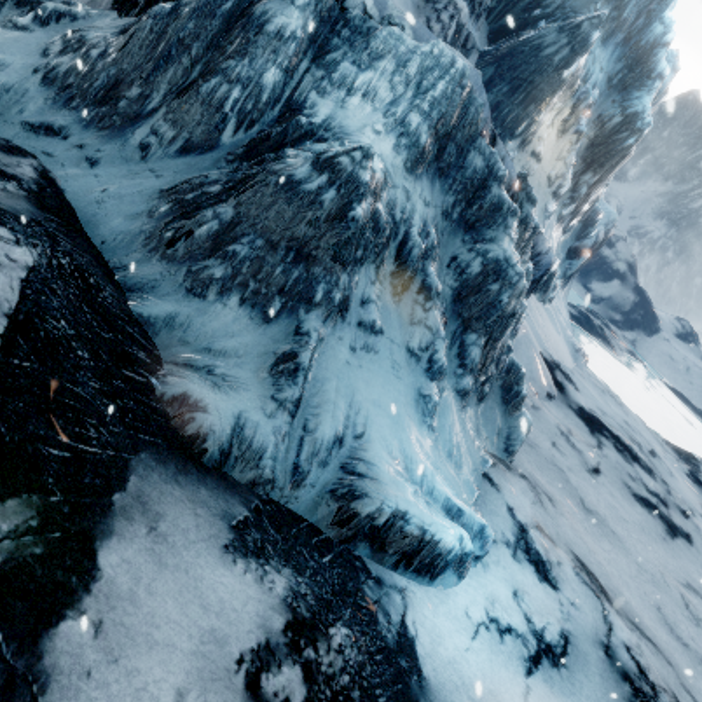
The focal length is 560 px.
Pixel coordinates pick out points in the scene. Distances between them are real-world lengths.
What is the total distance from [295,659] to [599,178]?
26.3 metres

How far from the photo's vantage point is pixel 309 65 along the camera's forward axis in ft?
31.7

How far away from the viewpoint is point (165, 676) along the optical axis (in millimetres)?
4073

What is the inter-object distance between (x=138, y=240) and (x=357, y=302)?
339cm

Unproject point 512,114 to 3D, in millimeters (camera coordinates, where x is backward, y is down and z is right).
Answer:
(-21449, -8952, 6036)

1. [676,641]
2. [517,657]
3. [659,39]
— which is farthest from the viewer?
[659,39]

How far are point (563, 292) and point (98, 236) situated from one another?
25.7 metres

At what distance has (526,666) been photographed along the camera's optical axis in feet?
26.1

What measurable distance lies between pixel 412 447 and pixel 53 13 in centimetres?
944

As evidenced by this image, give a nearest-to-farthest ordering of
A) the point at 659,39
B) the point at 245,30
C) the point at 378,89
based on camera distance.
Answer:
the point at 245,30 → the point at 378,89 → the point at 659,39

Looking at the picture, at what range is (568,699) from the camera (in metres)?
8.12

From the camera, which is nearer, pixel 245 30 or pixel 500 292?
pixel 245 30

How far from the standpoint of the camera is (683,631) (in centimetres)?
1213

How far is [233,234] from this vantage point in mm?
7653

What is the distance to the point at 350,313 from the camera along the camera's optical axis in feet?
28.3

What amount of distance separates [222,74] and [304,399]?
5.47 m

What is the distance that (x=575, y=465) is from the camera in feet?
49.3

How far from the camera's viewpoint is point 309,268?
7971 mm

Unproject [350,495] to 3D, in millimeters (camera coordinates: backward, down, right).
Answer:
(-7045, 1799, -30)

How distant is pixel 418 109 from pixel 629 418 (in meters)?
18.6

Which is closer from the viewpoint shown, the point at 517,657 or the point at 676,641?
the point at 517,657

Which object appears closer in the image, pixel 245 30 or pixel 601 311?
pixel 245 30

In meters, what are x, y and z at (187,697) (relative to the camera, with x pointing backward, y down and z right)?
(-4.08, 2.54, -1.21)
